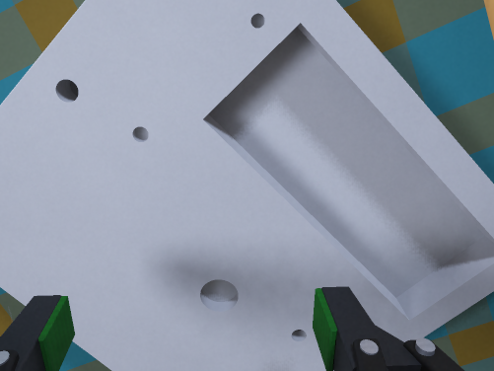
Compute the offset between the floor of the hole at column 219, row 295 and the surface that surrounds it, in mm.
6 mm
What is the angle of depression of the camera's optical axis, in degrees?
67°
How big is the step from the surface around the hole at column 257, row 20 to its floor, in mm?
4 mm
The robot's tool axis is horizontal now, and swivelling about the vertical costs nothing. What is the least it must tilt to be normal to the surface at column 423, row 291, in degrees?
0°
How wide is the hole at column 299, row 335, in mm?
7 mm
